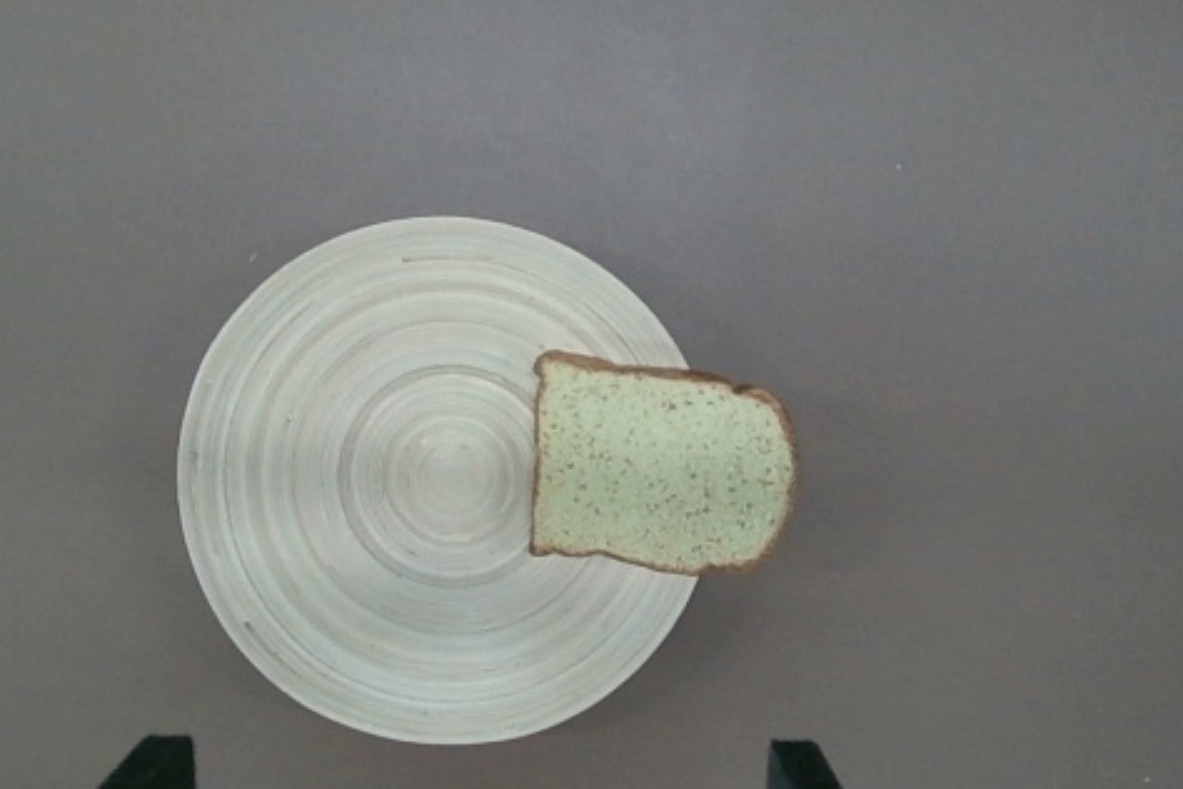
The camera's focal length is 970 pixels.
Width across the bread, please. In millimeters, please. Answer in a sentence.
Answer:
The real-world width of the bread is close to 139 millimeters.
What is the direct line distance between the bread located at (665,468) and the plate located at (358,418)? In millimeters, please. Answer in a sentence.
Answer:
In the real scene, the bread located at (665,468) and the plate located at (358,418) are separated by 178 millimeters, point to point.
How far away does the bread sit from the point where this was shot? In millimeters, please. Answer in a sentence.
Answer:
The range from the camera to the bread is 517 millimeters.
